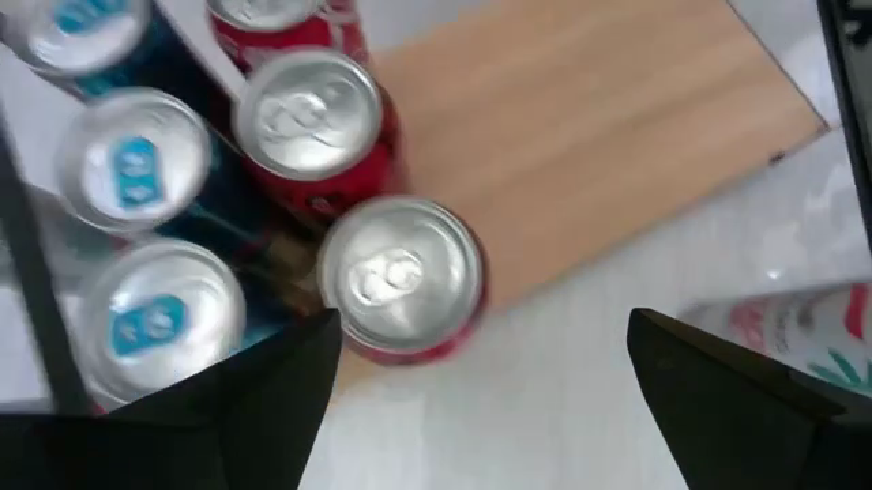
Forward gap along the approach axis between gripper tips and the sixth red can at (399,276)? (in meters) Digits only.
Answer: 0.039
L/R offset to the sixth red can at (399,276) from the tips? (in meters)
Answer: left 0.024
